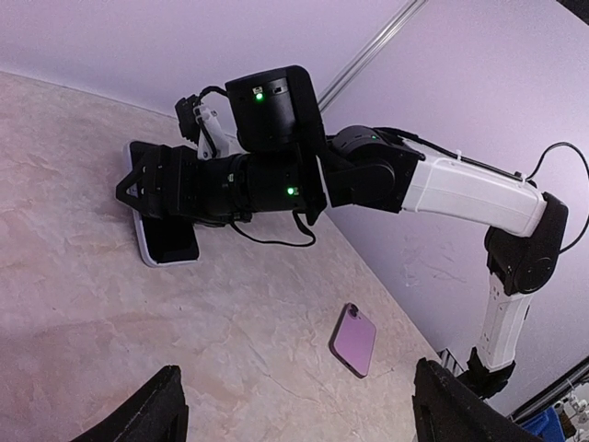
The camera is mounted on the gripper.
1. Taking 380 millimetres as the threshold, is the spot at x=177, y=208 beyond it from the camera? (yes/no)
no
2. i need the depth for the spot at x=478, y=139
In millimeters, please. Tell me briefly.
It's roughly 697 millimetres from the lens.
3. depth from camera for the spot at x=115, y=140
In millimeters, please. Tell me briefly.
Its depth is about 411 millimetres.
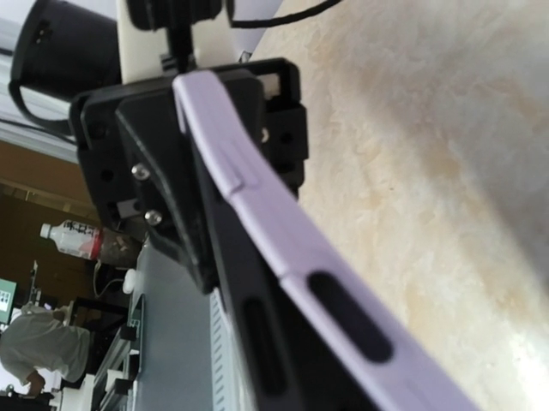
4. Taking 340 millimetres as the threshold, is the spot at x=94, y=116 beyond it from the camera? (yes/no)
no
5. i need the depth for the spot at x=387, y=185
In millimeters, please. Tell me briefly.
It's roughly 270 millimetres from the lens.
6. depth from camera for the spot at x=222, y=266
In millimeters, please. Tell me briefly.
Its depth is about 73 millimetres.
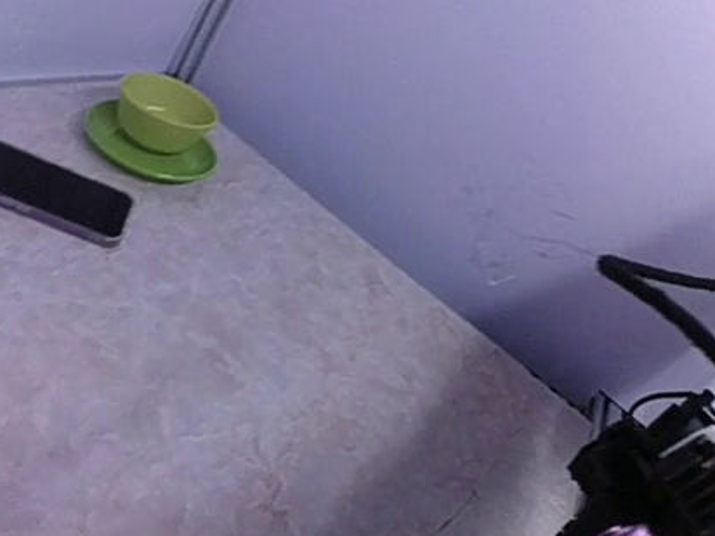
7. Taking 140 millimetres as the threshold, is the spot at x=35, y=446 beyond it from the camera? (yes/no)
yes
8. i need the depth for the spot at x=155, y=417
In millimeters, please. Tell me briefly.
It's roughly 371 millimetres from the lens.
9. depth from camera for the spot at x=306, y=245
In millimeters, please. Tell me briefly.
Its depth is about 642 millimetres.
